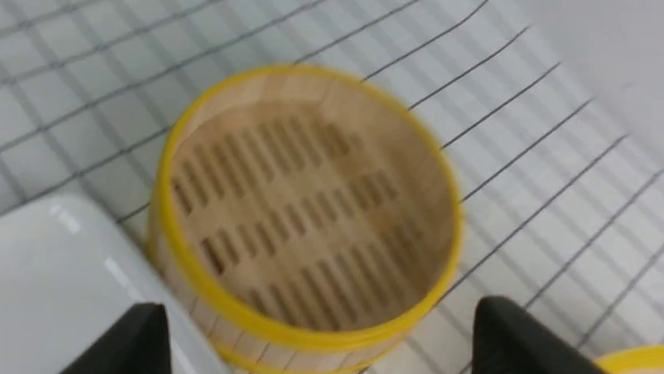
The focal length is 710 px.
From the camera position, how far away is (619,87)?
703mm

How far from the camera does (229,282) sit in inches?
18.69

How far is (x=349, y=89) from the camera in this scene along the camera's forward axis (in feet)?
1.849

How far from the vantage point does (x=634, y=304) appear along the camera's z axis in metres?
0.603

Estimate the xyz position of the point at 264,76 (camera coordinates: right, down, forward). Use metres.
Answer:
(-0.052, -0.085, 0.537)

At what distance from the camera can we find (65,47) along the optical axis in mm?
572

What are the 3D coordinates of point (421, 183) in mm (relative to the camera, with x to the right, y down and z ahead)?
(70, -3, 558)

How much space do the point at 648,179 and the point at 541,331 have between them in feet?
2.110

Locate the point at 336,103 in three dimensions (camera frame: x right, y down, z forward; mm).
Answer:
(4, -68, 573)

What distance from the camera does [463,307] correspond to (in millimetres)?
553

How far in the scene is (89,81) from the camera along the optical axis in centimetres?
56.1

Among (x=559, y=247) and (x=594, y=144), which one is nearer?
(x=559, y=247)

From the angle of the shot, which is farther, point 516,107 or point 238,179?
point 516,107

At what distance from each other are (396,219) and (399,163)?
49mm

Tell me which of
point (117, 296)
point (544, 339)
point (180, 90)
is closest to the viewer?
point (544, 339)

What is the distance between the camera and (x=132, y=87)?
1.871ft

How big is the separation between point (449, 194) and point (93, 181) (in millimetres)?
264

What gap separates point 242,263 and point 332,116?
0.155m

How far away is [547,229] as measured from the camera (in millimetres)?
620

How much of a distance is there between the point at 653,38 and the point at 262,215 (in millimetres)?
400

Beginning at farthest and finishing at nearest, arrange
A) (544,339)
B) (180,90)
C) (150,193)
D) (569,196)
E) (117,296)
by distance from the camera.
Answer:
1. (569,196)
2. (180,90)
3. (150,193)
4. (117,296)
5. (544,339)

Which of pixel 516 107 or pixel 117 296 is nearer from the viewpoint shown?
pixel 117 296

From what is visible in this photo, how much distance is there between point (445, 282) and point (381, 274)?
0.175 feet
